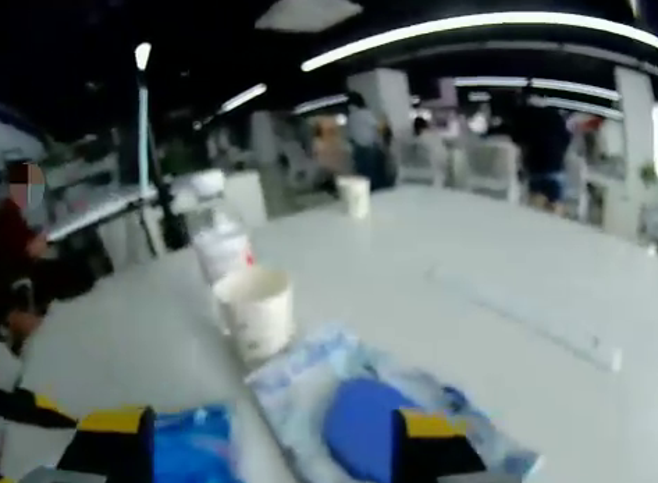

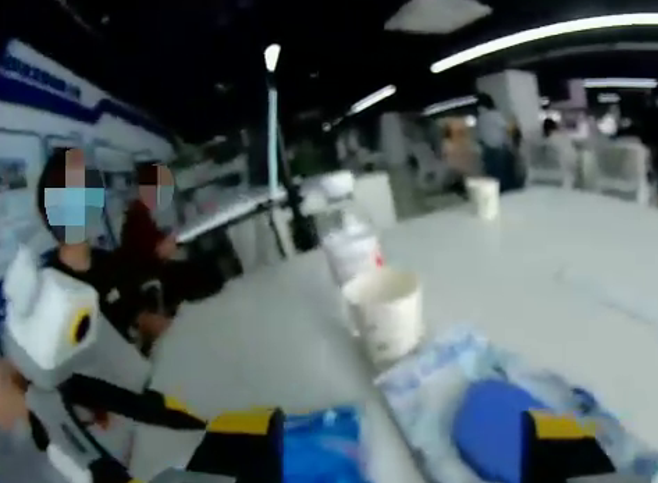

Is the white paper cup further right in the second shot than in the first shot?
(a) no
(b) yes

b

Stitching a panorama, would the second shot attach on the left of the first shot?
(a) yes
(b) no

a

